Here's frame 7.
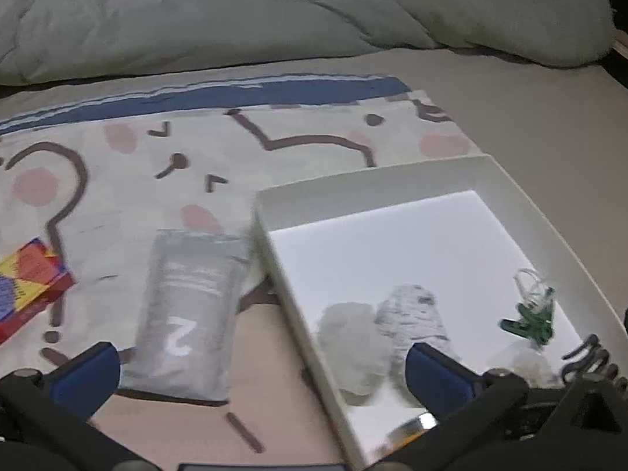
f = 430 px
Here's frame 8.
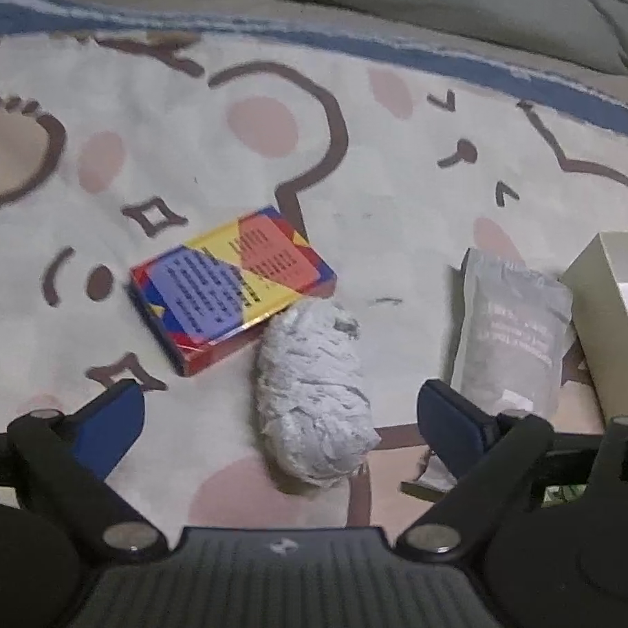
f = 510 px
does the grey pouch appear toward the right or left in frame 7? left
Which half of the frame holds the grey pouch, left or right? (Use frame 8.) right
